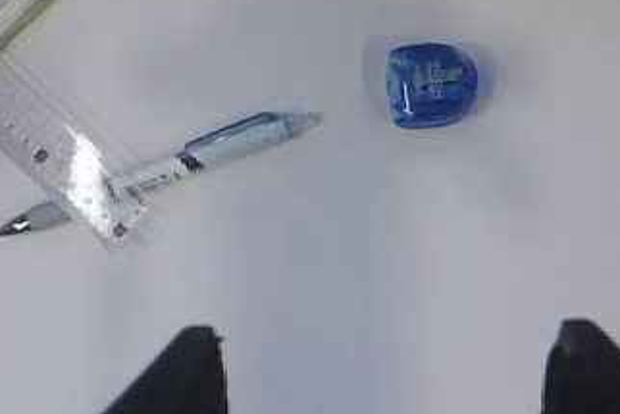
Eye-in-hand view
Query: With the ruler at column 2, row 101 as the reference, is the pen at column 266, row 129 to its left or right in the image?
A) right B) left
Result: A
Query: Is my hand over to the left of the blue pencil sharpener at column 434, row 81?
A) No B) Yes
Result: B
